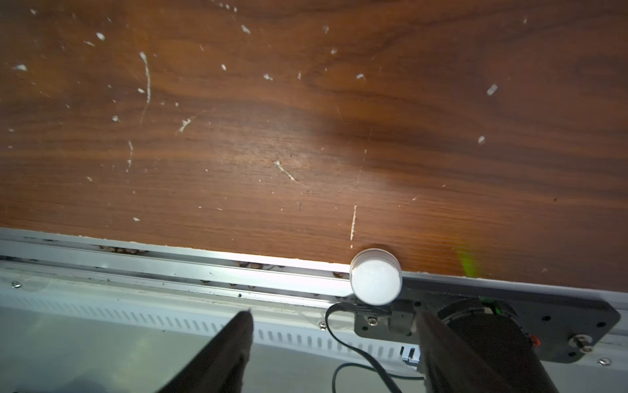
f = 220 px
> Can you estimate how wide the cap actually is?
1.6 in
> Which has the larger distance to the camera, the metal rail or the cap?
The metal rail
